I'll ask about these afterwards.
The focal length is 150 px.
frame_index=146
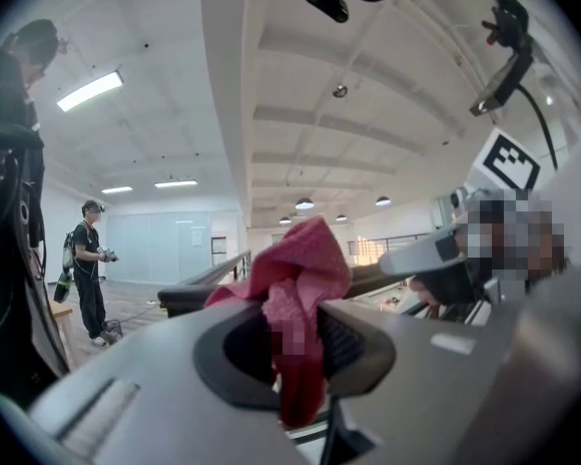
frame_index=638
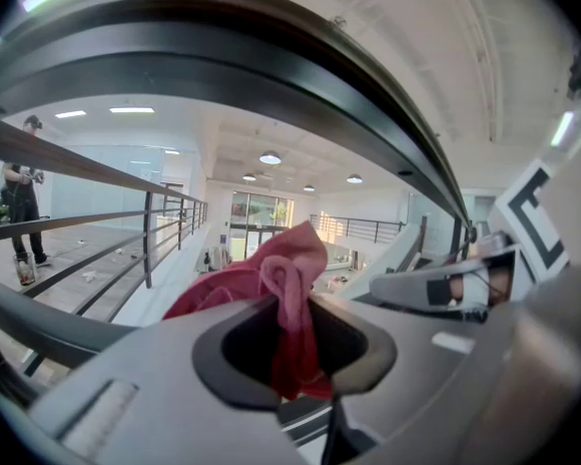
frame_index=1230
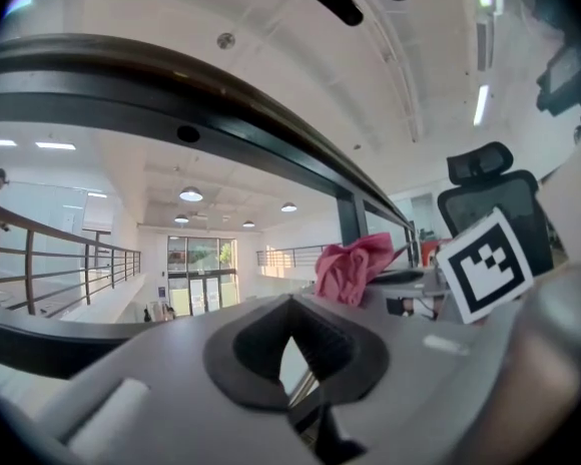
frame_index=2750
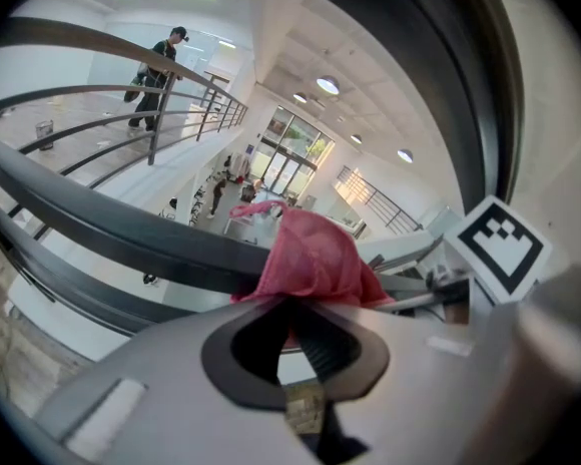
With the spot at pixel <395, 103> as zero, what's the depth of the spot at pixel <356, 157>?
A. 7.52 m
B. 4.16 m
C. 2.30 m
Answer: B
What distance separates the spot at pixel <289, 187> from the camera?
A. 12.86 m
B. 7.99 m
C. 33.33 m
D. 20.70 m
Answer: B
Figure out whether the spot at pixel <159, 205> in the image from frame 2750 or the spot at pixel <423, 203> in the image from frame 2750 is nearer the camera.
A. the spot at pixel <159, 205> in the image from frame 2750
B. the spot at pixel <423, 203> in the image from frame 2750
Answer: A
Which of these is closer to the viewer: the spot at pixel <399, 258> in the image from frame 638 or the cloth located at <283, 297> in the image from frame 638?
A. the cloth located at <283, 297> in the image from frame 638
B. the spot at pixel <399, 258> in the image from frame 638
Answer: A
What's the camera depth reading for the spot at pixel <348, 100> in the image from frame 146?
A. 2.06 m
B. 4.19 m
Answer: A
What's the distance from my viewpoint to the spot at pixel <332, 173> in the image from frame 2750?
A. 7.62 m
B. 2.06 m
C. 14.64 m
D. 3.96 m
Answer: A
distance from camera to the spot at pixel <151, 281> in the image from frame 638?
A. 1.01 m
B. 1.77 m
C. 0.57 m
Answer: A
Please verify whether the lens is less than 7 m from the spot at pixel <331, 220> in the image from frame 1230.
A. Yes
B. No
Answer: A
